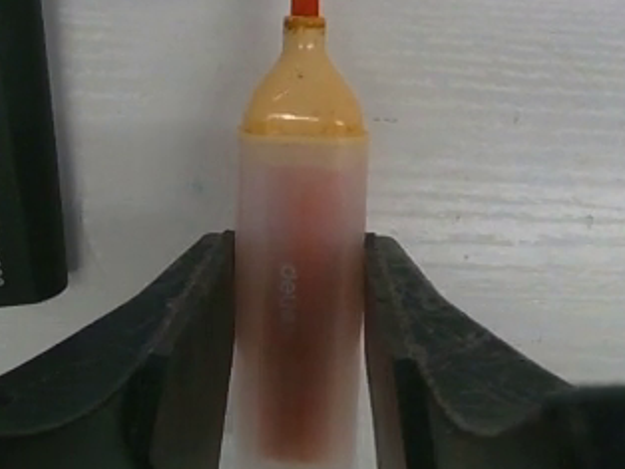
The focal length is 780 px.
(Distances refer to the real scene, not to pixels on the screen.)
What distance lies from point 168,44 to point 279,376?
0.066 metres

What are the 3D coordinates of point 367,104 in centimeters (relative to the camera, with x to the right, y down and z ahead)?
(1.1, -2.6, 15.6)

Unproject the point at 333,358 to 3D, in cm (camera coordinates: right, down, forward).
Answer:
(0.4, 2.3, 14.6)

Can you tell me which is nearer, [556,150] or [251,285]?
[251,285]

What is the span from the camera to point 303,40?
0.141 meters

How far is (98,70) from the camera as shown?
5.82 inches

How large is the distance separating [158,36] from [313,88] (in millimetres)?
34

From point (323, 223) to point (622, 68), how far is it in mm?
74

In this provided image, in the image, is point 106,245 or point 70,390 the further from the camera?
point 106,245

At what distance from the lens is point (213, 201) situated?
15.9 centimetres

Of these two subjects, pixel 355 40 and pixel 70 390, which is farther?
pixel 355 40

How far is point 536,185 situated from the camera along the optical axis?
166 mm

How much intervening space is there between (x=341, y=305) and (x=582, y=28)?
76 millimetres

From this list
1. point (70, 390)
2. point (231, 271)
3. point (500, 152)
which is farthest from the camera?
point (500, 152)

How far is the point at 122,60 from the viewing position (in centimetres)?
14.8

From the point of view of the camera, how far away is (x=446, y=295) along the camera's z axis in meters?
0.118

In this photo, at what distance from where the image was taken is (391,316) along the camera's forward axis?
111mm

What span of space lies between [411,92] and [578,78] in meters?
0.036

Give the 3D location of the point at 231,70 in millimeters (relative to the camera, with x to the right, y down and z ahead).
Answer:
(-16, -32, 151)

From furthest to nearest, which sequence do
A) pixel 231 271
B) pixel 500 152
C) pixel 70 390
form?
pixel 500 152 > pixel 231 271 > pixel 70 390

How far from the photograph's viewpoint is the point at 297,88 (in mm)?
136

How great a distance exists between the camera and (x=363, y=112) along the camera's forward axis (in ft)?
0.514

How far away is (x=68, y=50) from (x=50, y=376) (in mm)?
80
